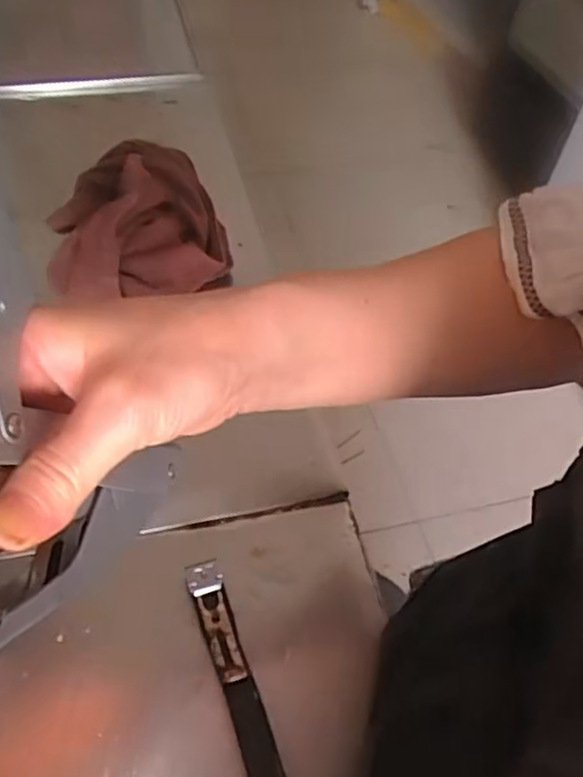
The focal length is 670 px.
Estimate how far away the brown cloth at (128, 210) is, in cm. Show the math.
Opposite edges: (46, 221), (220, 221)
Real size ≈ 15.5 cm
Size in the image = 220 - 46 = 174 px
Distance from the camera = focal length × real size / size in the image = 670 × 15.5 / 174 = 59.7 cm
